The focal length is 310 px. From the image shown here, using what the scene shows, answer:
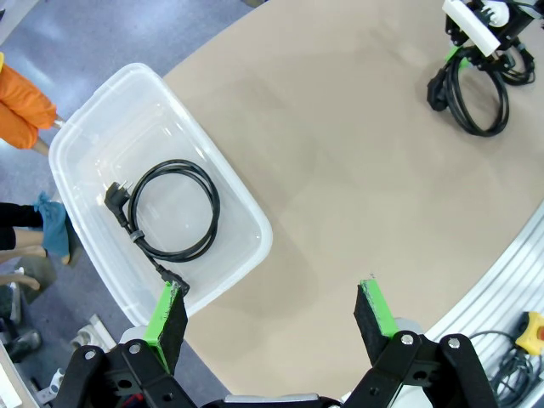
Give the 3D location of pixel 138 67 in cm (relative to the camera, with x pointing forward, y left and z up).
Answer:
(36.9, 18.3, 19.6)

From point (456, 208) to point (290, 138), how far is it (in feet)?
0.91

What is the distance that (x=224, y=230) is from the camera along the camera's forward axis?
44.3 centimetres

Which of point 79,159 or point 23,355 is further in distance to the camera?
point 23,355

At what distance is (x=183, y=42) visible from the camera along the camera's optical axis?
1.50m

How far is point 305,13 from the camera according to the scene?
18.48 inches

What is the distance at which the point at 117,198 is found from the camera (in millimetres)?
425

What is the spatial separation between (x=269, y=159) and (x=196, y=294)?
0.741 ft

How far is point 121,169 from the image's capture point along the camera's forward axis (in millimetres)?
468

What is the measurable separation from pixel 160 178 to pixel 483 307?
2.214 feet

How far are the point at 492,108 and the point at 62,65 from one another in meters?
2.36

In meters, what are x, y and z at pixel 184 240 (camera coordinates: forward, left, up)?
(0.442, 0.128, -0.047)

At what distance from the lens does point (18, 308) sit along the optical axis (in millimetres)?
1430

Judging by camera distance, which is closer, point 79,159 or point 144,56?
point 79,159

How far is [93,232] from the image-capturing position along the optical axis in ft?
1.19

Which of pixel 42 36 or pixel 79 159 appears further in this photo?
pixel 42 36

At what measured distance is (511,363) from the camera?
47.4cm

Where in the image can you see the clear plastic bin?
[110,144]
